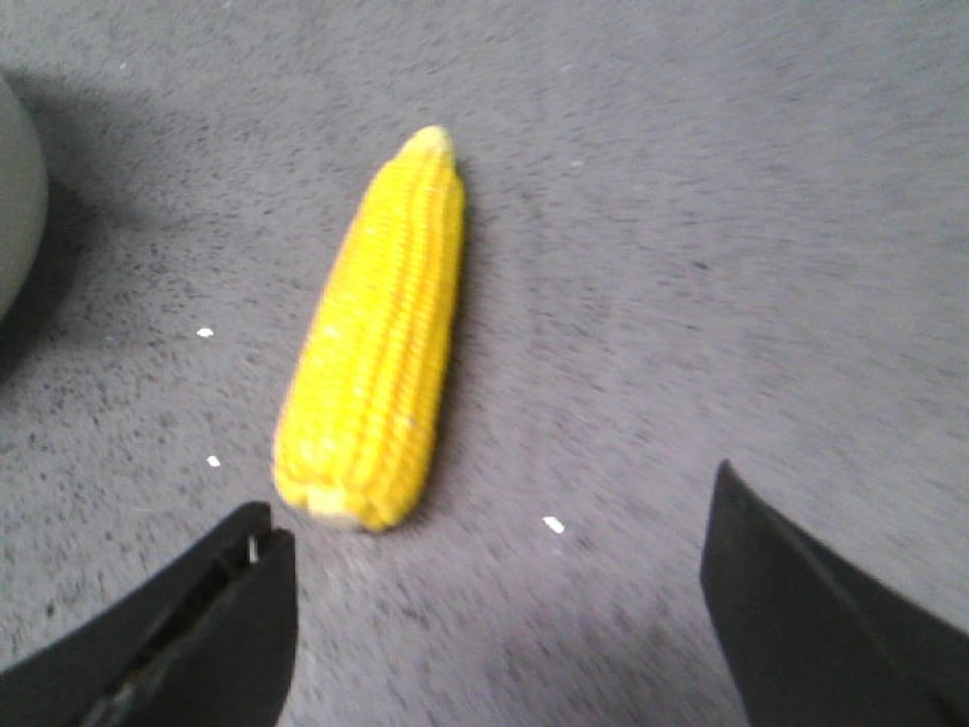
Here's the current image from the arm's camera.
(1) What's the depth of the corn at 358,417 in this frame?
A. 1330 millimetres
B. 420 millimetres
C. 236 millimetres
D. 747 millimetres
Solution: C
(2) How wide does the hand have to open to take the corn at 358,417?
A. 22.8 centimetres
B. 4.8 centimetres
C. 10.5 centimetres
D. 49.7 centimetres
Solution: B
